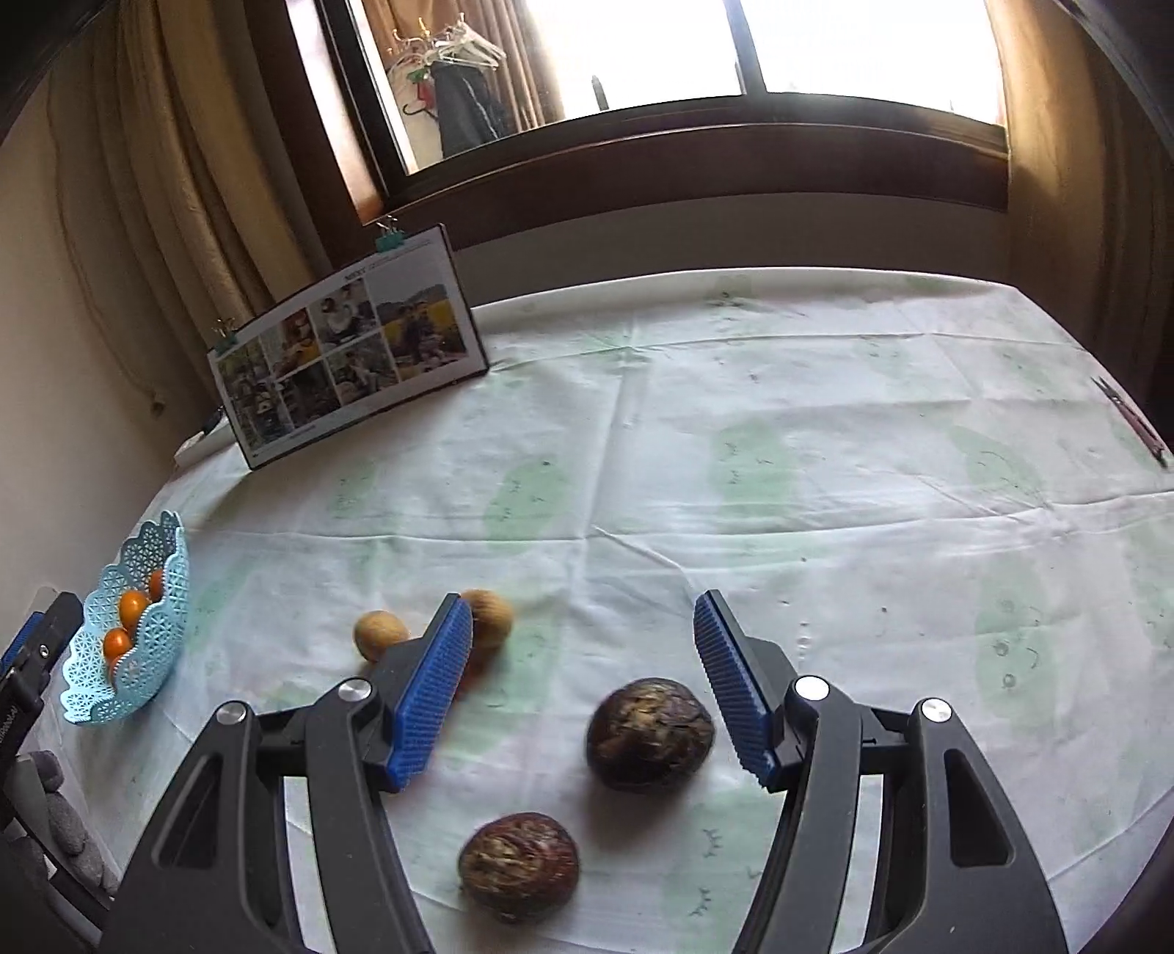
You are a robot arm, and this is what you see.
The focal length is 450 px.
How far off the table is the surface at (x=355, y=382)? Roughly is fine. It's 3 centimetres up.
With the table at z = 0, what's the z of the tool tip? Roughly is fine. I'd estimate 5 centimetres.
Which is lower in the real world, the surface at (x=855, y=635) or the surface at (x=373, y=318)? The surface at (x=855, y=635) is lower.
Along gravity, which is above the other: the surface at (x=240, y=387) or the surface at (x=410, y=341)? The surface at (x=240, y=387) is higher.
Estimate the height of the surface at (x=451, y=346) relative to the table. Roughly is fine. It's 3 centimetres up.
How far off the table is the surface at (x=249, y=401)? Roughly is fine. It's 6 centimetres up.
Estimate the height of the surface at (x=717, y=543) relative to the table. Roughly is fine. It's 0 centimetres up.
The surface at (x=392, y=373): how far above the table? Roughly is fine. It's 3 centimetres up.
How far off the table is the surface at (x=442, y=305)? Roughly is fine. It's 7 centimetres up.
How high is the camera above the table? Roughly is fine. The camera is at 16 centimetres.
